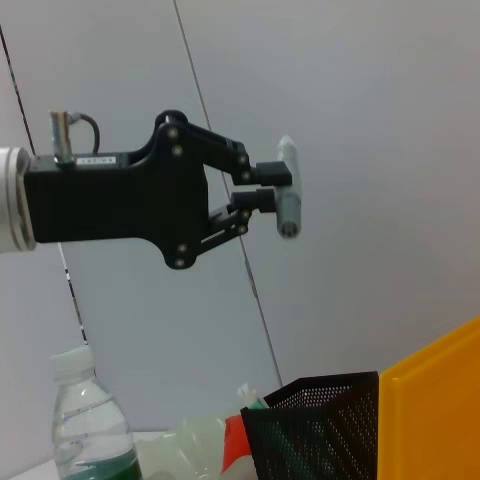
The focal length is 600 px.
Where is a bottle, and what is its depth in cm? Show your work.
Pixel: (94, 447)
Opposite edges: (53, 426), (120, 410)
Apparent size = √((120 − 53)² + (426 − 410)²) = 69 px
True size ≈ 5.0 cm
Distance from the camera = focal length × true size ÷ apparent size = 600 × 5.0 ÷ 69 = 43.5 cm
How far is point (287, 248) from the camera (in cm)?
68.9
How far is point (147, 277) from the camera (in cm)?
87.1
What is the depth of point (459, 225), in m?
0.55
